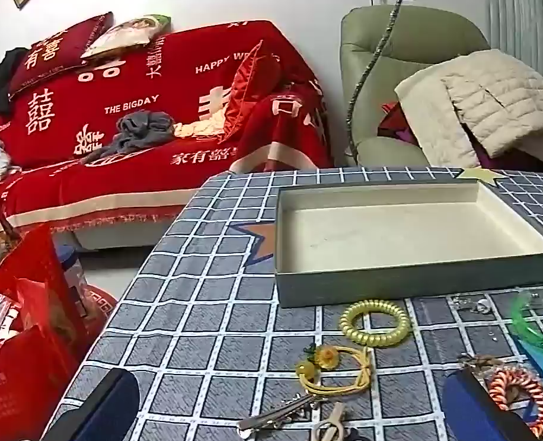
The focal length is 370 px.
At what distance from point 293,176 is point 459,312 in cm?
39.3

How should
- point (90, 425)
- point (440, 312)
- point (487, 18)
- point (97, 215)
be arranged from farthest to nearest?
point (487, 18), point (97, 215), point (440, 312), point (90, 425)

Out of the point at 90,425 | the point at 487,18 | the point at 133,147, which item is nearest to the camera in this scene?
the point at 90,425

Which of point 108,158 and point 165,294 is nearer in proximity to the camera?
point 165,294

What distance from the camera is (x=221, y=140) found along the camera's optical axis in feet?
4.26

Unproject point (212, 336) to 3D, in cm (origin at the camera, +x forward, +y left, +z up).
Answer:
(28.2, 4.8, -9.3)

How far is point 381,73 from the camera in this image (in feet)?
4.33

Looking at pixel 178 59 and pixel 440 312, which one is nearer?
pixel 440 312

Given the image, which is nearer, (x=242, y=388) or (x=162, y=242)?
(x=242, y=388)

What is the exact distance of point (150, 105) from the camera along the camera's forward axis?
167.7 centimetres

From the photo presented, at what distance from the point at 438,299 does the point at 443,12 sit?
1.57m

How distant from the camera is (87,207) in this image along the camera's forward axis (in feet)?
4.15

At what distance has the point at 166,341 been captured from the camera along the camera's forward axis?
28.1 centimetres

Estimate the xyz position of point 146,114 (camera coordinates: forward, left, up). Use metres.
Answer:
(1.500, 0.548, 0.474)

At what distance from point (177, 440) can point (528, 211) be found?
1.705ft

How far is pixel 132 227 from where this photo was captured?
1313 millimetres

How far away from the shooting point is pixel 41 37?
185.6cm

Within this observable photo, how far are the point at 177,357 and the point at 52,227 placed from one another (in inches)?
52.08

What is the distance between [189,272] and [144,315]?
0.07 m

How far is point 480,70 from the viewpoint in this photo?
810 millimetres

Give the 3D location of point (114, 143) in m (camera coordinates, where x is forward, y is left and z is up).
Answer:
(1.471, 0.682, 0.348)

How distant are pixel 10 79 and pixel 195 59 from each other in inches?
49.01

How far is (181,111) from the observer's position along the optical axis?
1.65m
